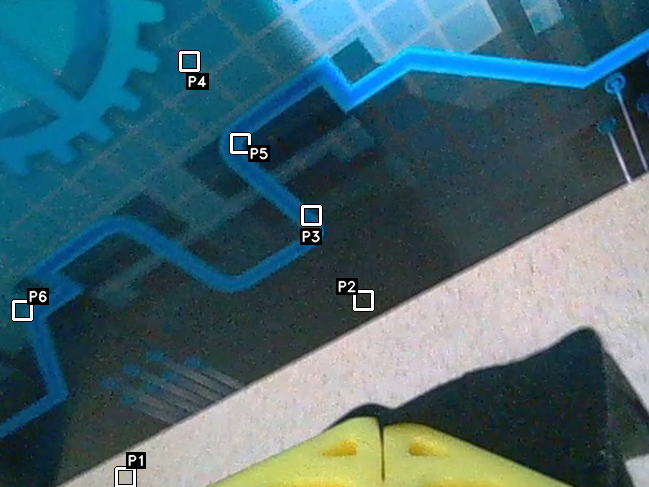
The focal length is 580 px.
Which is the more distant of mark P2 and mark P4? Mark P2.
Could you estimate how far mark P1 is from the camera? Around 76.7 cm.
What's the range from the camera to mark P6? Around 57.0 cm.
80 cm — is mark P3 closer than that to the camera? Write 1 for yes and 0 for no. 1
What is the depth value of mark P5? Around 45.9 cm.
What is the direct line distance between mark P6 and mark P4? Around 31.7 cm.
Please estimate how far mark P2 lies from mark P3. Around 14.2 cm.
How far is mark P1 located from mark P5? Around 52.6 cm.
